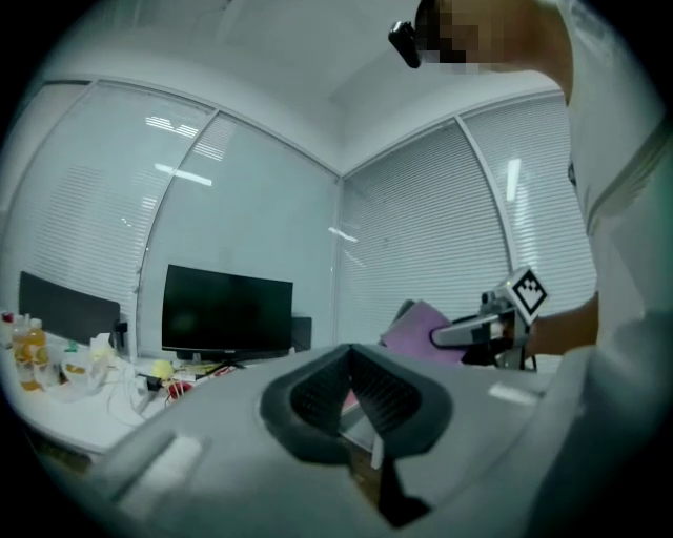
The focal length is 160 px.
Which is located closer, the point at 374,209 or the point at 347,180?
the point at 374,209

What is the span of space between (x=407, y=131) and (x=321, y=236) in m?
1.264

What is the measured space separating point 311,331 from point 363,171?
1.542m

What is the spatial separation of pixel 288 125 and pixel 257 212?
103.0 cm

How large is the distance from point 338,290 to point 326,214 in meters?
0.719

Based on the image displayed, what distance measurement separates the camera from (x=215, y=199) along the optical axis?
802mm

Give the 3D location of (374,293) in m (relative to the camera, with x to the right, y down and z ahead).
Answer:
(0.237, 0.190, 1.124)

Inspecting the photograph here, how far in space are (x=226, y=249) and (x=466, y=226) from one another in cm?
143.8

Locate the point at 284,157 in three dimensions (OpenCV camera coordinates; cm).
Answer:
(-50.5, -97.0, 118.3)

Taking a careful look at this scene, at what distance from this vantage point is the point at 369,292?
115.6 centimetres

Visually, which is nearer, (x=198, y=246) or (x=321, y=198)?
(x=198, y=246)

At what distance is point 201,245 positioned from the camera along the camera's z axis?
740 mm

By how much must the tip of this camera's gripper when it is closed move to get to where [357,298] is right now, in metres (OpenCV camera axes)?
(0.108, 0.193, 1.110)

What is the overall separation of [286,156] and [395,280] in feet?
4.546

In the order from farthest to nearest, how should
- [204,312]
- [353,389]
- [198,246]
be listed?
[198,246]
[204,312]
[353,389]

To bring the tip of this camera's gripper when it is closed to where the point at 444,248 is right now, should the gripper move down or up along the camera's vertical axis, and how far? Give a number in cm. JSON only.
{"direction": "up", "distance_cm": 16.7}

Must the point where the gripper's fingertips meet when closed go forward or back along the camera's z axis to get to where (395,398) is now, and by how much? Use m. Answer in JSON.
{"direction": "back", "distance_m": 0.048}

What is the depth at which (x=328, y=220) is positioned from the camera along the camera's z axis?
1.474m

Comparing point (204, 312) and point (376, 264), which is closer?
point (204, 312)

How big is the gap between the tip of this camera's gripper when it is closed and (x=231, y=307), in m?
0.815

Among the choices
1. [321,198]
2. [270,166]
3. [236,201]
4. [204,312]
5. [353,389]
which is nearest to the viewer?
[353,389]

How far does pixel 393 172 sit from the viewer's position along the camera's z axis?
3.867 ft

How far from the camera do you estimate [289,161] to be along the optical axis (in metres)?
1.221

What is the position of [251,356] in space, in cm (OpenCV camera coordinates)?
(-55.5, 55.0, 82.5)

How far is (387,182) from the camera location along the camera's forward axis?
3.971ft

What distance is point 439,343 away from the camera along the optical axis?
20.4 centimetres

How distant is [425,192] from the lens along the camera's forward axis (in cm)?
97.4
